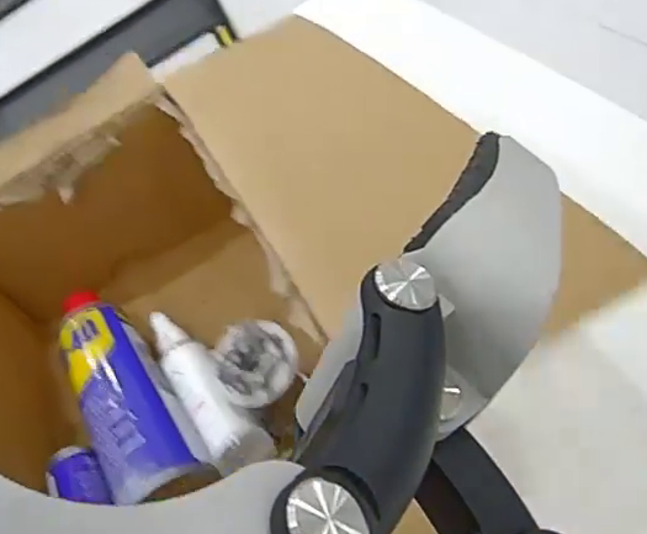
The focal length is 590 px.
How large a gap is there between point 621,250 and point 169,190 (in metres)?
0.339

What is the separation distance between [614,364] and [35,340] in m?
0.421

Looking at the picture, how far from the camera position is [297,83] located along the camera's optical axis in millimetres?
381

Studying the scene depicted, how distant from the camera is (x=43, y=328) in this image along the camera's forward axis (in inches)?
20.86

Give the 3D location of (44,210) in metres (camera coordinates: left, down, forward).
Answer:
(0.232, -0.034, 0.456)

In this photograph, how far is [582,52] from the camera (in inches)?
57.23

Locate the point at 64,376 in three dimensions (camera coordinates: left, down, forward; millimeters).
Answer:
(226, 103, 504)

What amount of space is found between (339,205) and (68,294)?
324 millimetres

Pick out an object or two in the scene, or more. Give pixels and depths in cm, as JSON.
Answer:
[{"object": "can", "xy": [116, 395], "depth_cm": 40.2}]

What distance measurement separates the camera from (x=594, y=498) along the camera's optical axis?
0.381 meters

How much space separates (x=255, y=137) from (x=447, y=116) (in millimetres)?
110

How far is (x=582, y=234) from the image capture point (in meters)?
0.278

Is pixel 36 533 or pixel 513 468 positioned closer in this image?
pixel 36 533

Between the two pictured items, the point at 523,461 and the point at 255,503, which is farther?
the point at 523,461

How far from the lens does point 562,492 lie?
38.7 cm

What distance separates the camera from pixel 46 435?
0.443 m

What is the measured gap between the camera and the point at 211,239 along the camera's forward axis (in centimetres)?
54.4
